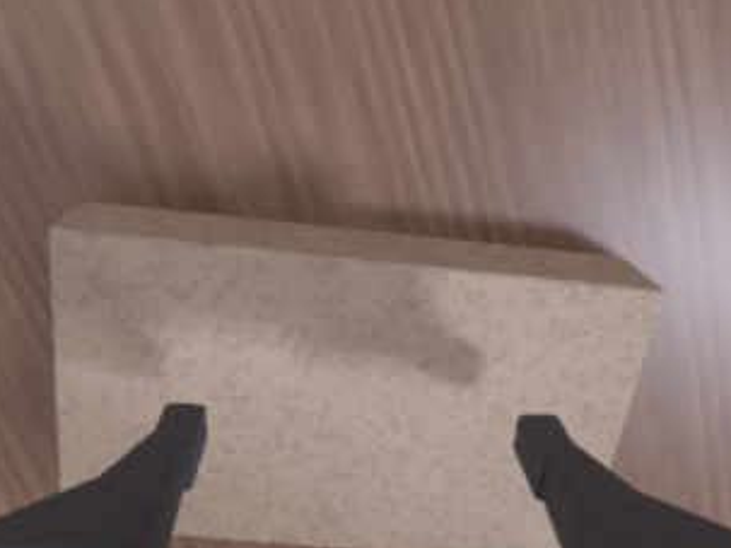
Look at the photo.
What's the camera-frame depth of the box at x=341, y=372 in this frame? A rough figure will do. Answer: Approximately 0.16 m
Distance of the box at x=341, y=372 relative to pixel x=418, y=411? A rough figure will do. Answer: Approximately 0.02 m
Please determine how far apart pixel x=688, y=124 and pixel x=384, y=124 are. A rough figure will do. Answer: Approximately 0.08 m
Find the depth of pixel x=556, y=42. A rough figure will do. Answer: Approximately 0.16 m
